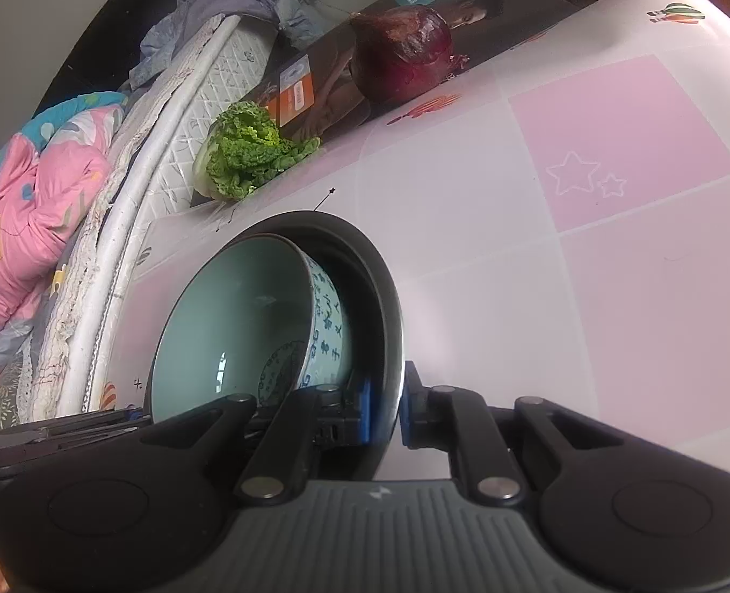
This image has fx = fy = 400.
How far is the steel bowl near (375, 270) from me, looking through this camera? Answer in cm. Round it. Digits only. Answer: 15
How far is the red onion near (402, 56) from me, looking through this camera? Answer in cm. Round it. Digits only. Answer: 28
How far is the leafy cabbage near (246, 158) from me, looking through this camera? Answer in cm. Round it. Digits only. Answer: 37
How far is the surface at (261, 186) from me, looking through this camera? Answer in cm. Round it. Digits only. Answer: 37
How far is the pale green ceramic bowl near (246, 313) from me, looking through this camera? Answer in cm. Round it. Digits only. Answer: 19
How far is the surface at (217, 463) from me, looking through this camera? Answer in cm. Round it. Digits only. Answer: 7
